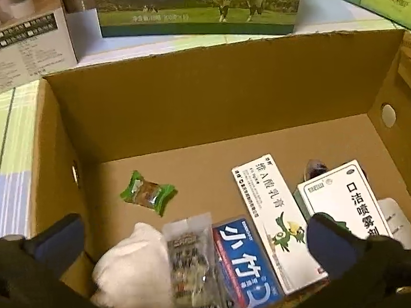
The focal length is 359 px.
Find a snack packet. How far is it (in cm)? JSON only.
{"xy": [193, 265], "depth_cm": 25.0}
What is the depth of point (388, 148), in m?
0.370
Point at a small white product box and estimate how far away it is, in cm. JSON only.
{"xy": [6, 4], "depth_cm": 34.1}
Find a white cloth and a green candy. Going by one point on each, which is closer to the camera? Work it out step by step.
White cloth: at (140, 270), depth ~ 25.1 cm
Green candy: at (148, 192), depth ~ 32.9 cm
Depths: 25.1 < 32.9
Closer to the camera: white cloth
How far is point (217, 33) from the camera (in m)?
0.490
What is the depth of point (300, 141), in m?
0.379
